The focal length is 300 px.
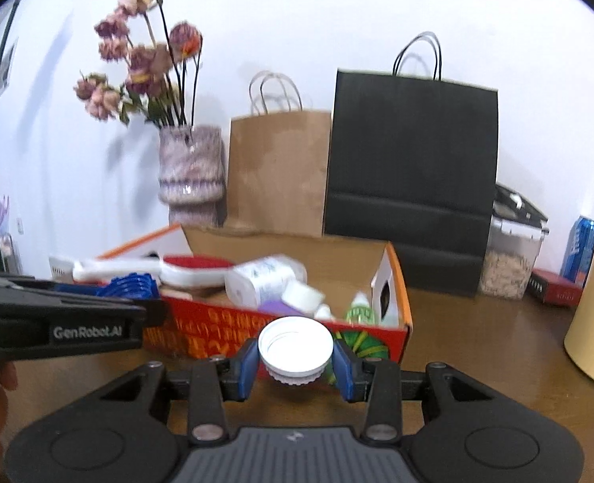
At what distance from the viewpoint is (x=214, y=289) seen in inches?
14.51

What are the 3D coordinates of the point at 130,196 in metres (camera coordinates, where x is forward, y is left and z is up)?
(0.714, 0.453, 0.134)

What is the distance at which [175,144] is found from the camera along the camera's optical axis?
48.5 centimetres

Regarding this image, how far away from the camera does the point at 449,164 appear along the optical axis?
1.229 ft

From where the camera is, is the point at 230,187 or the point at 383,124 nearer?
the point at 383,124

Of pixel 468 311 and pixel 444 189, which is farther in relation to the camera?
pixel 444 189

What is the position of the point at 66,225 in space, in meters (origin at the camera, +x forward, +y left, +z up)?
(0.856, 0.857, 0.089)

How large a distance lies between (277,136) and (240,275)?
0.279 metres

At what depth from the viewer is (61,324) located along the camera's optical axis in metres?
0.076

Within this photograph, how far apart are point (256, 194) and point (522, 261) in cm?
47.2

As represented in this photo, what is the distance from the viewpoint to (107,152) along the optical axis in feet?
2.325

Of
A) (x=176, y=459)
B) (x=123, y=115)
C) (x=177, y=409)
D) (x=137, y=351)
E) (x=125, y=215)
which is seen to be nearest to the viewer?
(x=176, y=459)

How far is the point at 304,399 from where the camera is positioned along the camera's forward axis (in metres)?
0.204

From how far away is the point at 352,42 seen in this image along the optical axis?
0.466 metres

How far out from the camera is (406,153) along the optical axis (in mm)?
395

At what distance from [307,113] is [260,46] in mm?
217

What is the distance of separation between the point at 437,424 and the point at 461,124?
42.5 centimetres

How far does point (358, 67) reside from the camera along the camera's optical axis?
0.478 m

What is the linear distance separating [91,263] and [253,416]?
199 mm

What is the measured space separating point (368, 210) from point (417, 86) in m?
0.209

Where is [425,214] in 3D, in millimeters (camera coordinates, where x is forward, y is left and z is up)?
(401, -186, 43)

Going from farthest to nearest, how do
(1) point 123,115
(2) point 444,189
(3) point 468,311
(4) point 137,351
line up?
(1) point 123,115, (2) point 444,189, (3) point 468,311, (4) point 137,351
